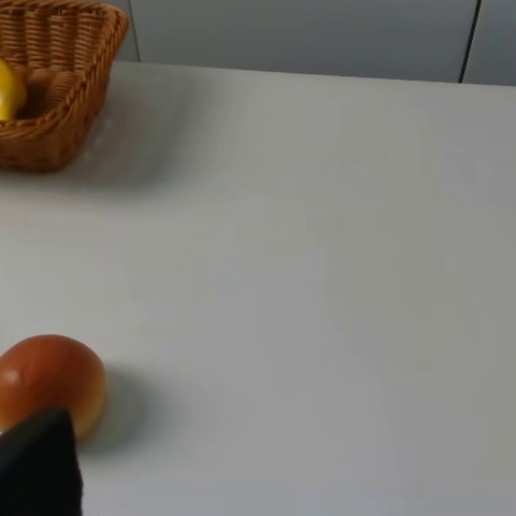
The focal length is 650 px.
is the orange-red peach on the gripper's right side No.
camera to the orange-red peach distance pls Somewhere near 0.363 m.
